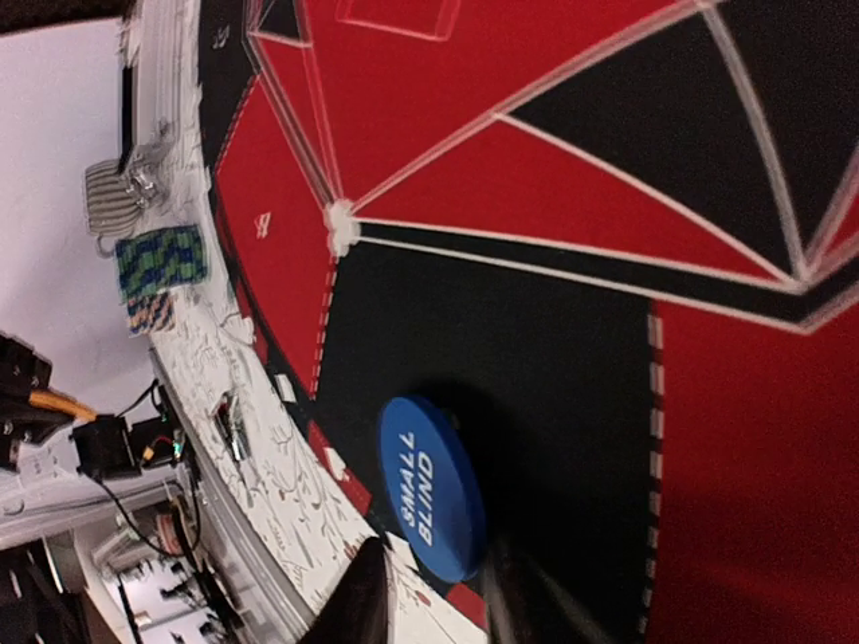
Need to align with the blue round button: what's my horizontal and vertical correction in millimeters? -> Left 1 mm, up 11 mm
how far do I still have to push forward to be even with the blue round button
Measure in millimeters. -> 13 mm
